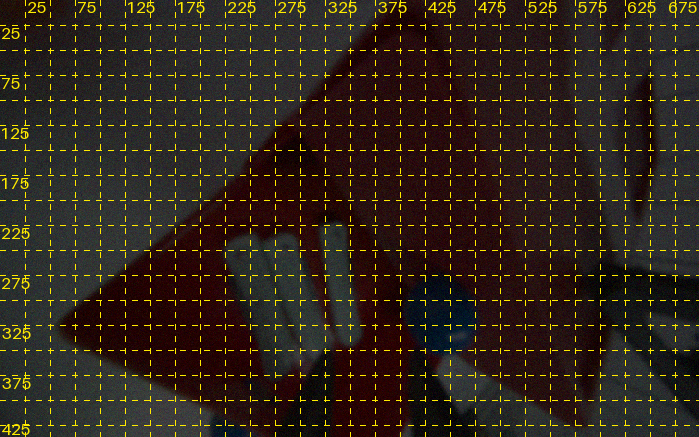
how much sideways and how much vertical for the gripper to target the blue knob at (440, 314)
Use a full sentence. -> The lateral and vertical move bringing the gripper in line with the blue knob at (440, 314) is 3.1 centimetres right and 1.5 centimetres up.
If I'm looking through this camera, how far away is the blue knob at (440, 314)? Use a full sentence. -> In camera coordinates, the blue knob at (440, 314) has a depth of 9.5 centimetres.
